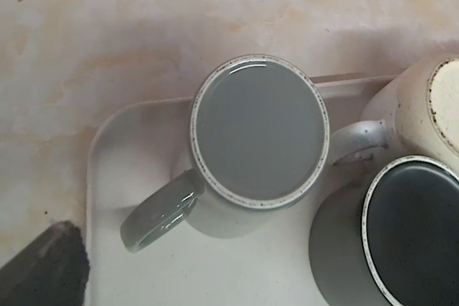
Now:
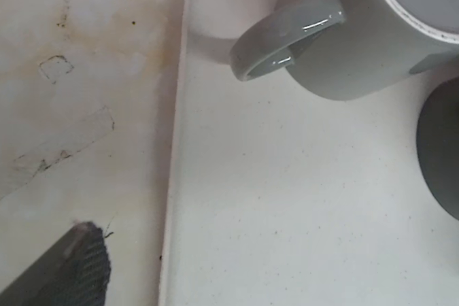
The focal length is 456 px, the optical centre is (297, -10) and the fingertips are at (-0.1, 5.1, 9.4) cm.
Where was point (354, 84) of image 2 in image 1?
[242, 225]
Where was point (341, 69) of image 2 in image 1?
[225, 217]
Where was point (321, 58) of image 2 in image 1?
[206, 213]
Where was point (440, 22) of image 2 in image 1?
[262, 193]
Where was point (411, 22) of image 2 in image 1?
[237, 201]
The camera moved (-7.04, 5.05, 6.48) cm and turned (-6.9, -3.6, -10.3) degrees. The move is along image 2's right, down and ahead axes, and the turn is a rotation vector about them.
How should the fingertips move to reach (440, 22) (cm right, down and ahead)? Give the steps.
In image 1: (262, 193)
Lens distortion: small
Corrected for the turn = (262, 193) rotated by (6.9, 3.6, 10.3) degrees = (262, 123)
Shift in x = 262 - 440 = -178 px
Pixels from centre = 262 - 297 = -35 px
Depth = (focal length × move right - pixels from centre × move ahead) / shift = (456 × (-7.04) - (-35) × 6.48) / (-178) = (-3210.24 - (-226.8)) / (-178) = -2983.44 / (-178) = 16.8 cm
Right of the camera = (x - centre x) × depth / focal length = (440 - 297) × 16.8 / 456 = 5.3 cm
Down from the camera = (y - centre y) × depth / focal length = (22 - (-10)) × 16.8 / 456 = 1.2 cm
From the fingertips = (right, down, depth) - fingertips = (5.3, 1.2, 16.8) - (-0.1, 5.1, 9.4) = (5.4, -3.9, 7.4) cm
Would closing now pinch that exact spot? no
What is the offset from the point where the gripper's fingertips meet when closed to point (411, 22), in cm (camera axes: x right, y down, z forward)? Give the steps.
In image 1: (237, 201)
Lens distortion: small
Corrected for the turn = (237, 201) rotated by (6.9, 3.6, 10.3) degrees = (238, 126)
Shift in x = 238 - 411 = -173 px
Pixels from centre = 238 - 297 = -59 px
Depth = (focal length × move right - pixels from centre × move ahead) / shift = (456 × (-7.04) - (-59) × 6.48) / (-173) = (-3210.24 - (-382.32)) / (-173) = -2827.92 / (-173) = 16.3 cm
Right of the camera = (x - centre x) × depth / focal length = (411 - 297) × 16.3 / 456 = 4.1 cm
Down from the camera = (y - centre y) × depth / focal length = (22 - (-10)) × 16.3 / 456 = 1.1 cm
From the fingertips = (right, down, depth) - fingertips = (4.1, 1.1, 16.3) - (-0.1, 5.1, 9.4) = (4.2, -4.0, 6.9) cm
Would closing now pinch that exact spot? no
